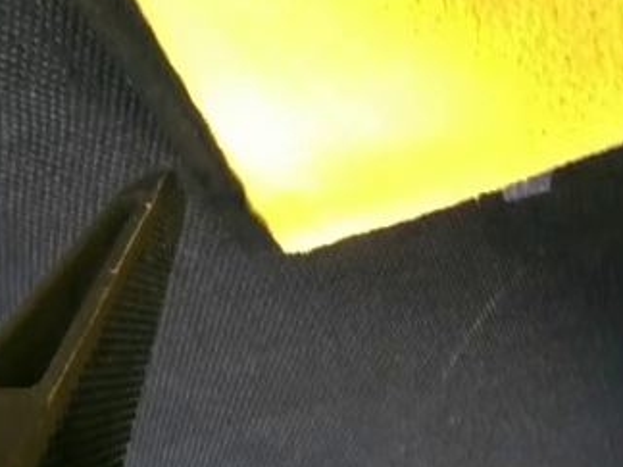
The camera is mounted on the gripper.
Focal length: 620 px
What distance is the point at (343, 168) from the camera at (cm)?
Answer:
12.6
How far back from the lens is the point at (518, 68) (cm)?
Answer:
11.1
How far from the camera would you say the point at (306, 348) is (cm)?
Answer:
17.1
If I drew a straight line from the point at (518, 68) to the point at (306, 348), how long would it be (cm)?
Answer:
9.4
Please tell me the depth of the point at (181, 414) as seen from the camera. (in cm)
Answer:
19.1
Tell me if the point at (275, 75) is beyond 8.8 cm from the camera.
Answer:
yes
